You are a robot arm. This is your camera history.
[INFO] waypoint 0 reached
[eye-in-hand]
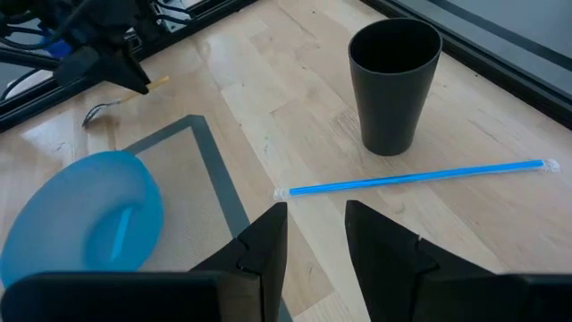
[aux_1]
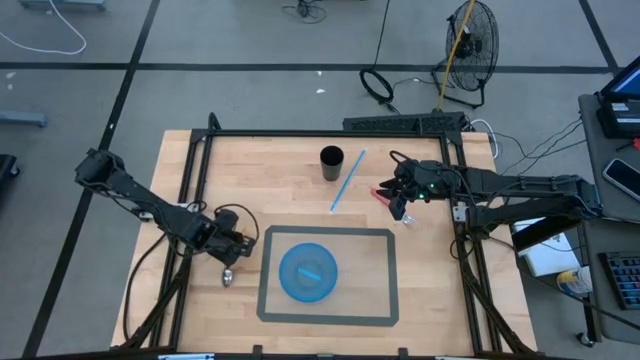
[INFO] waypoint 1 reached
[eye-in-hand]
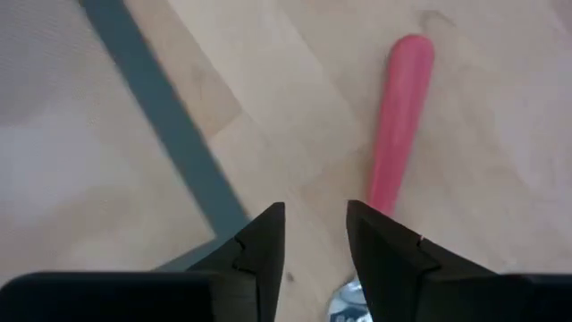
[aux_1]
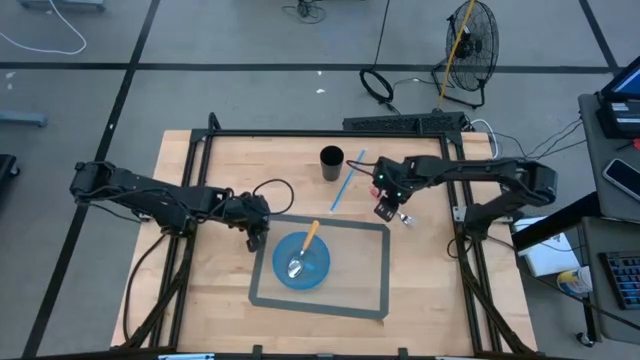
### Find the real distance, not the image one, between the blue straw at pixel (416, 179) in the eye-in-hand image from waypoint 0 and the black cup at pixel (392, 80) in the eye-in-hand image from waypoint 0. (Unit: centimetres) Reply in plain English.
The distance separating the blue straw at pixel (416, 179) in the eye-in-hand image from waypoint 0 and the black cup at pixel (392, 80) in the eye-in-hand image from waypoint 0 is roughly 12.6 cm.

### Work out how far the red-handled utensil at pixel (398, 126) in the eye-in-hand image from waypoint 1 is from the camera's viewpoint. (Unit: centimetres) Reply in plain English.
The red-handled utensil at pixel (398, 126) in the eye-in-hand image from waypoint 1 sits 13.8 cm from the camera.

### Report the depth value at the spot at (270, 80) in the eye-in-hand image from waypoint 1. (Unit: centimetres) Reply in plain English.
Along the camera's viewing axis, the spot at (270, 80) in the eye-in-hand image from waypoint 1 is 15.1 cm out.

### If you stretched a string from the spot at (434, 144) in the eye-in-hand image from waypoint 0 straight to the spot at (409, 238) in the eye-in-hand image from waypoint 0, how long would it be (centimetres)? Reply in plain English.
The 3D distance between the spot at (434, 144) in the eye-in-hand image from waypoint 0 and the spot at (409, 238) in the eye-in-hand image from waypoint 0 comes to 29.3 cm.

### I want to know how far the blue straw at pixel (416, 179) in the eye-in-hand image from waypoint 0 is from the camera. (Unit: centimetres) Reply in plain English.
The range from the camera to the blue straw at pixel (416, 179) in the eye-in-hand image from waypoint 0 is 31.0 cm.

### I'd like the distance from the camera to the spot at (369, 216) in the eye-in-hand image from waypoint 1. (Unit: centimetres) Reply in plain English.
The spot at (369, 216) in the eye-in-hand image from waypoint 1 is at a depth of 8.9 cm.

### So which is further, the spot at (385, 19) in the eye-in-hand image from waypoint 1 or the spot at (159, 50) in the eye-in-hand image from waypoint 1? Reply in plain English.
Seen from the camera, of the spot at (385, 19) in the eye-in-hand image from waypoint 1 and the spot at (159, 50) in the eye-in-hand image from waypoint 1 the further one is the spot at (159, 50) in the eye-in-hand image from waypoint 1.

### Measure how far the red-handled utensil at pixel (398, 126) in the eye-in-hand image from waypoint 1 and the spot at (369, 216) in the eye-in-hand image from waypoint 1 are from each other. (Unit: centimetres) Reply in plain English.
The actual distance between the red-handled utensil at pixel (398, 126) in the eye-in-hand image from waypoint 1 and the spot at (369, 216) in the eye-in-hand image from waypoint 1 is close to 6.5 cm.

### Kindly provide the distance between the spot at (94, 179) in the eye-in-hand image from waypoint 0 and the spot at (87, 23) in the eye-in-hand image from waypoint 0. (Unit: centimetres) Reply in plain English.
The segment joining the spot at (94, 179) in the eye-in-hand image from waypoint 0 and the spot at (87, 23) in the eye-in-hand image from waypoint 0 has a length of 20.3 cm.

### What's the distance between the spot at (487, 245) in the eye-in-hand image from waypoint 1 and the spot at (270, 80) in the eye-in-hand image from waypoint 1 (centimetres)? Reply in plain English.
The segment joining the spot at (487, 245) in the eye-in-hand image from waypoint 1 and the spot at (270, 80) in the eye-in-hand image from waypoint 1 has a length of 14.0 cm.

